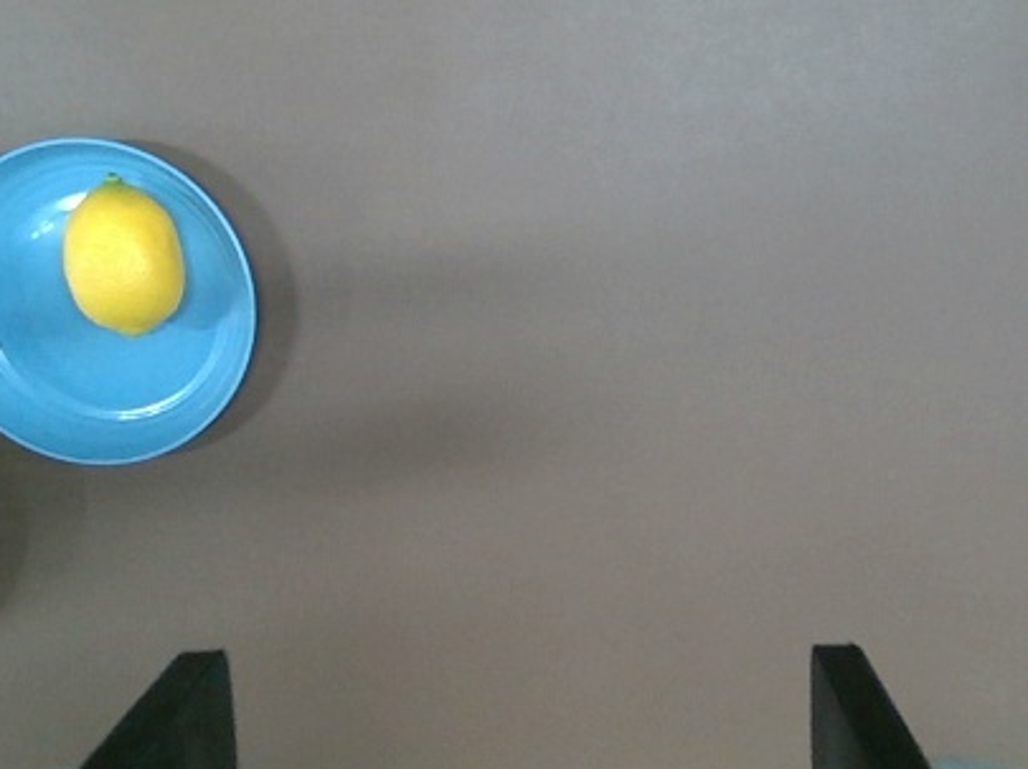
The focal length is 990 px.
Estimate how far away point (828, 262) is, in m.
0.603
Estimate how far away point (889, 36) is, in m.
0.581
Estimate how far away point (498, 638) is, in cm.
63.4
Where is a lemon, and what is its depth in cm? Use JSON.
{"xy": [123, 249], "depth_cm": 54.6}
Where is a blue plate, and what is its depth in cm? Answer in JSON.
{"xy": [72, 389], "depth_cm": 60.4}
